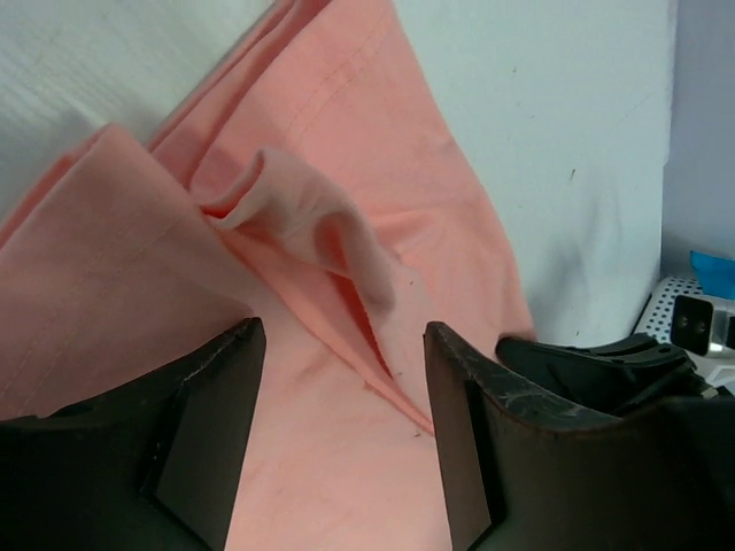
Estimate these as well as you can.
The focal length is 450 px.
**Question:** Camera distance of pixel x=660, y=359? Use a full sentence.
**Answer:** From the lens, pixel x=660, y=359 is about 30.2 centimeters away.

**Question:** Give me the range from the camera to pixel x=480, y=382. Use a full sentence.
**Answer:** The range from the camera to pixel x=480, y=382 is 9.0 centimeters.

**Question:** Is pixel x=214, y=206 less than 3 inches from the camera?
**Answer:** No

